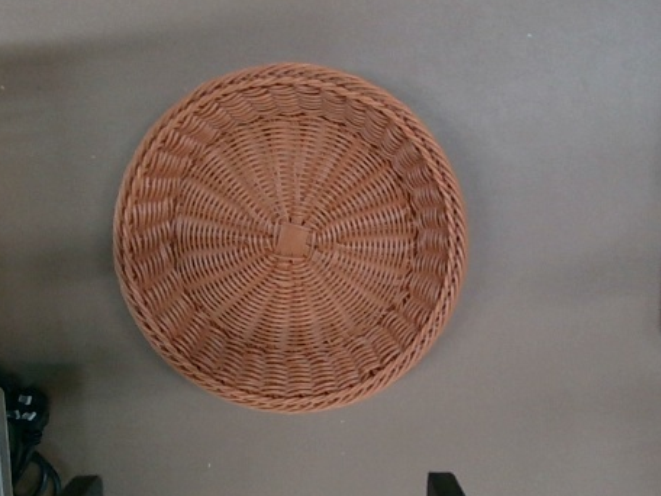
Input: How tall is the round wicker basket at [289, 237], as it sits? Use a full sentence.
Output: The round wicker basket at [289, 237] rises 59 mm from the tabletop.
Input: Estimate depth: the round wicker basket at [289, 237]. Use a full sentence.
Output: From where the picture was taken, the round wicker basket at [289, 237] is about 503 mm away.
